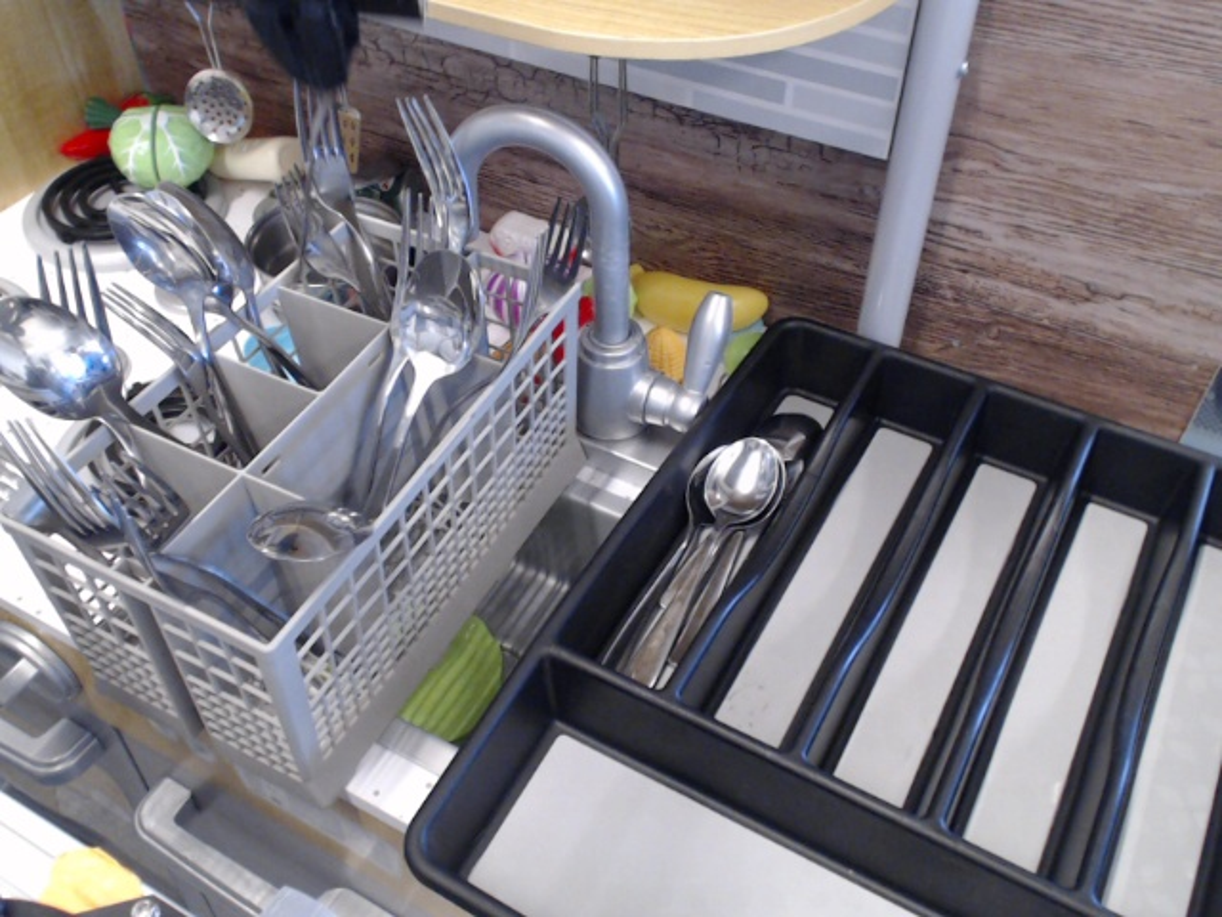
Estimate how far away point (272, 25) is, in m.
0.445
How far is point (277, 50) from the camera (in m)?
0.460
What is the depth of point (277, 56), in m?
0.464
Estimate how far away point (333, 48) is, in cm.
45.2
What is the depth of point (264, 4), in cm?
43.5
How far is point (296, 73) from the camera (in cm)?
47.4
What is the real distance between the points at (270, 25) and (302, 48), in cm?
2.8
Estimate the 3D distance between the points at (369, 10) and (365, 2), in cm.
0.4
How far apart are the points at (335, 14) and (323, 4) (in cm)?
0.6
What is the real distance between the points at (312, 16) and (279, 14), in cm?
1.8
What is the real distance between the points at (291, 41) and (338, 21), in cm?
3.2
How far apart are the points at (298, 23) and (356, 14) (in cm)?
2.3
